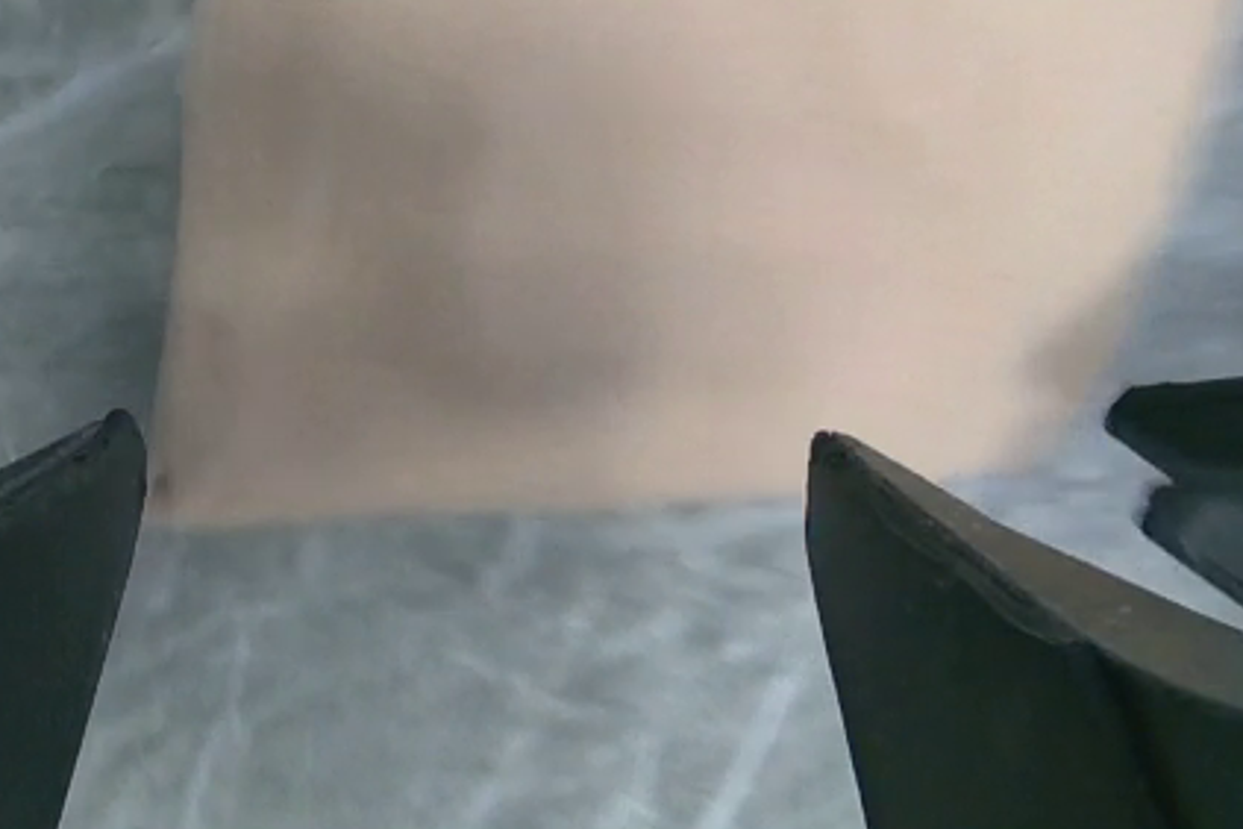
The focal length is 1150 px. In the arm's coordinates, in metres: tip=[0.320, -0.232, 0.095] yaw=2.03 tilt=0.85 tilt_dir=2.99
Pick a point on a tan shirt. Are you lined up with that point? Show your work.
Tan shirt: at (727, 42)
Where the gripper would land if lowered vertically: (262, 333)
Offset right in the image: about 0.106 m
Offset up in the image: about 0.054 m
Image right, in the arm's axes = (cos(yaw), sin(yaw)) = (cos(2.03), sin(2.03)) = (-0.443, 0.896)
Image up, in the arm's axes = (-sin(yaw), cos(yaw)) = (-0.896, -0.443)
Move = offset right * image right + offset up * image up = 0.106 * (-0.443, 0.896) + 0.054 * (-0.896, -0.443) = (-0.095, 0.071) m
Goal = tip + move = (0.320, -0.232) + (-0.095, 0.071) = (0.225, -0.161) m
Distance to move = sqrt((-0.095)^2 + 0.071^2) = 0.119 m
Lined up (within 0.02 m)? 0.119 >= 0.02, so no
